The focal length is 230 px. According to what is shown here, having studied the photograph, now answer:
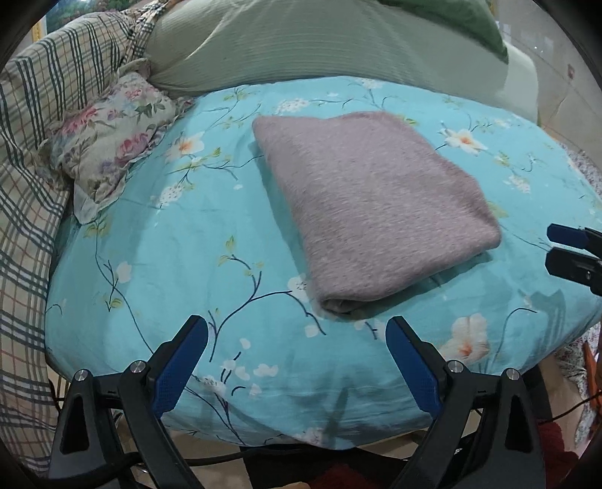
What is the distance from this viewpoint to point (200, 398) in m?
0.146

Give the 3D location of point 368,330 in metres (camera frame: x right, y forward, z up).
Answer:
(0.056, 0.168, -0.062)

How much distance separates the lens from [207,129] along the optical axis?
0.411m

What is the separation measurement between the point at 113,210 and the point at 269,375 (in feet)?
1.185

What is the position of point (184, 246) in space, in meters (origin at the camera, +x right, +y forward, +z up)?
(-0.125, 0.238, 0.005)

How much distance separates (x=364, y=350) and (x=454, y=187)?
206mm

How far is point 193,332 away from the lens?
9.9cm

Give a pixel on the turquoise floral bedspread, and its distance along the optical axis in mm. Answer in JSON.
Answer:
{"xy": [158, 263], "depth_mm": 226}

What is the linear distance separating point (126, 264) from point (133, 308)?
6.8cm

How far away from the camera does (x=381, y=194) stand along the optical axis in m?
0.203

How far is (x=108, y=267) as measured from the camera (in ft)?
0.747

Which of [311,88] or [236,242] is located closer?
[236,242]

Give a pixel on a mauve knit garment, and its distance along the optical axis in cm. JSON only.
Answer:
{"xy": [373, 203], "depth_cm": 19.5}

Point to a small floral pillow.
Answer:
[113, 132]

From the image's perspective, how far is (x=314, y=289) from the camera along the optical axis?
0.194 m

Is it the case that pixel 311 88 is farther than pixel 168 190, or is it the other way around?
pixel 311 88

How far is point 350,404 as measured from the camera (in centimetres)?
14.7

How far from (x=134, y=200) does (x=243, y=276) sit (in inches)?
10.32

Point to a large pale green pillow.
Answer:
(301,41)

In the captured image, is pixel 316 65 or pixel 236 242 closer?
pixel 236 242

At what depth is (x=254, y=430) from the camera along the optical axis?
14.4cm

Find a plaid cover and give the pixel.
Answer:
(29,158)
